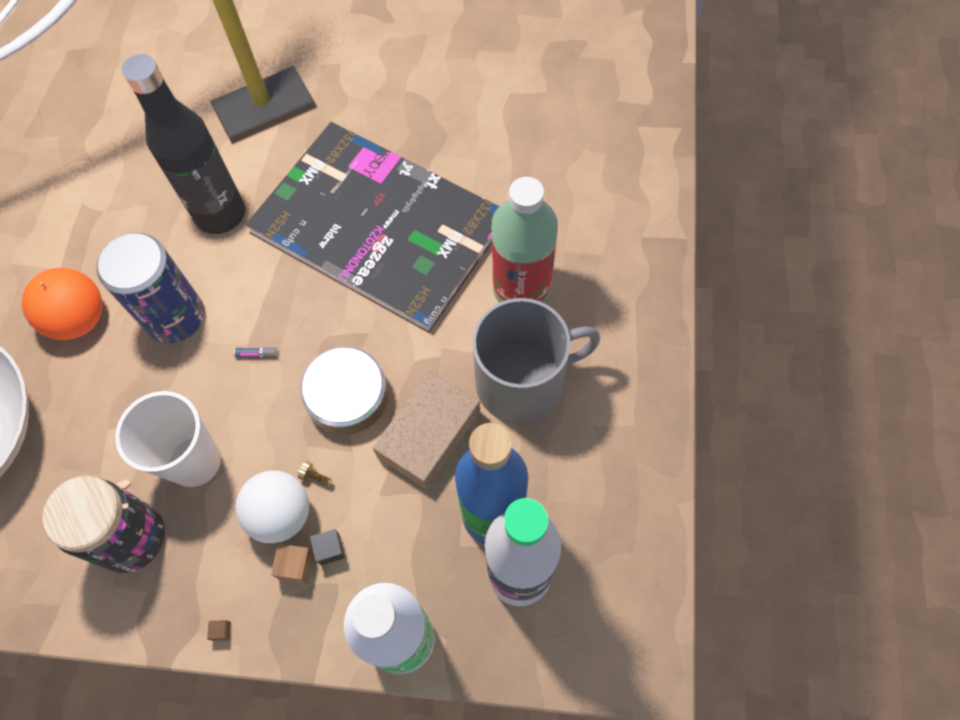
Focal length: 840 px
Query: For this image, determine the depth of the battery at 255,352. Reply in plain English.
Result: From the viewpoint of this photo, the battery at 255,352 is 878 mm away.
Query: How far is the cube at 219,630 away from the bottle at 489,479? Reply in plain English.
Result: The estimated distance from the bottle at 489,479 to the cube at 219,630 is 315 mm.
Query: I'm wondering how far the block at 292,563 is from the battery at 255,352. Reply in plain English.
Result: The Euclidean distance from the battery at 255,352 to the block at 292,563 measures 229 mm.
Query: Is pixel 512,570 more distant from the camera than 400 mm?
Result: Yes.
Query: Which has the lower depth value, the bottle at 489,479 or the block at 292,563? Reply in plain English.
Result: Between the bottle at 489,479 and the block at 292,563, the one that comes first in depth is the bottle.
